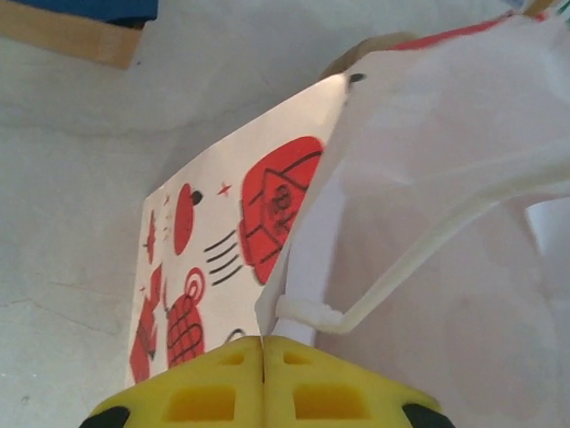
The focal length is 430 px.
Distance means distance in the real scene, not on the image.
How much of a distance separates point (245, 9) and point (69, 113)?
0.19 m

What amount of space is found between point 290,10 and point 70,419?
389 mm

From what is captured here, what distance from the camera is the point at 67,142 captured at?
0.964 ft

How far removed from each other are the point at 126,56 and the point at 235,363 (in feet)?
0.93

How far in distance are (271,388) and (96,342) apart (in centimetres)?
25.9

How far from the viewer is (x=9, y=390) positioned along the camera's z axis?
25.8 centimetres

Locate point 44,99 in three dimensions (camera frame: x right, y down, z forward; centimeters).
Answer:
(-17.0, -8.1, 29.0)

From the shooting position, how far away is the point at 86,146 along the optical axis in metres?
0.30

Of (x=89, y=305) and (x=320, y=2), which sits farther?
(x=320, y=2)

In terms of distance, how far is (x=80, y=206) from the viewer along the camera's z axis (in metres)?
0.29

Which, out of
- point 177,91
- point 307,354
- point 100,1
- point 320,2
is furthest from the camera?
point 320,2

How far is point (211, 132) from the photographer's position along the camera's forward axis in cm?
35.2

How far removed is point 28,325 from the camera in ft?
0.88

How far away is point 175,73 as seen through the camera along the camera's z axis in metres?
0.34

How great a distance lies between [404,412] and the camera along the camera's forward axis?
0.206 feet

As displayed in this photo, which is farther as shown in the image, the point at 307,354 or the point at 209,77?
the point at 209,77

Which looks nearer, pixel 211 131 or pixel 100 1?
pixel 100 1

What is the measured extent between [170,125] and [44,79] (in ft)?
0.31

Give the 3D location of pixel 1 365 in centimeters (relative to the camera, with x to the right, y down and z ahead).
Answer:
(-17.6, 9.4, 25.8)

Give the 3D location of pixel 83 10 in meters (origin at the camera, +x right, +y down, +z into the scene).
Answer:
(-0.128, -0.129, 0.259)

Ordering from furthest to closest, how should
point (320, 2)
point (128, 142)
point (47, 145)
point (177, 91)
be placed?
point (320, 2)
point (177, 91)
point (128, 142)
point (47, 145)

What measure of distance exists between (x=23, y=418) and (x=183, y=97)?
25.0 centimetres

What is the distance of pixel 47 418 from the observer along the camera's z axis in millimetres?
267
